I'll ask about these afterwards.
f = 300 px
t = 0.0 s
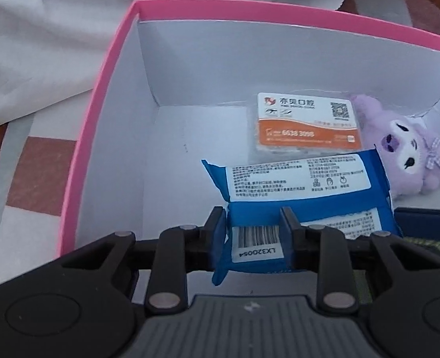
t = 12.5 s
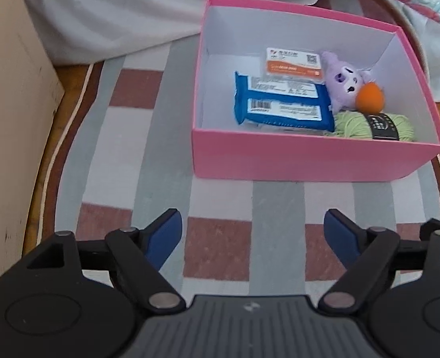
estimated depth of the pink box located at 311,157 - 29.2 cm.
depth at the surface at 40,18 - 31.2 cm.
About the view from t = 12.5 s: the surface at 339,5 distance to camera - 41.4 cm.
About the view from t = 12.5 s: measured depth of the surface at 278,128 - 37.7 cm.
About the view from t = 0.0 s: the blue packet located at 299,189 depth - 16.7 cm.
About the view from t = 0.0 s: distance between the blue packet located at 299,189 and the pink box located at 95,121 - 11.4 cm.
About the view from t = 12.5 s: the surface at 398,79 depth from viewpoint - 35.7 cm.
